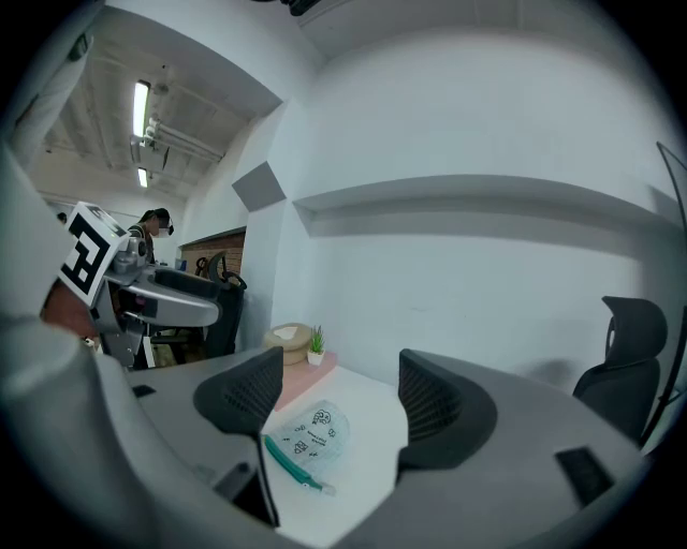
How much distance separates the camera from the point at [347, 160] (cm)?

Roughly 58.5 centimeters from the viewpoint.

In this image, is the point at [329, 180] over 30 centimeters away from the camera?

Yes.

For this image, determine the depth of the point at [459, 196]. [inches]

The camera is 19.4 inches from the point at [459, 196].

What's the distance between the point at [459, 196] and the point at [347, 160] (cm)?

46.1 centimeters

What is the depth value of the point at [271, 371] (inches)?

That's 3.0 inches.

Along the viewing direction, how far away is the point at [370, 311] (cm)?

65.4 centimeters or so.

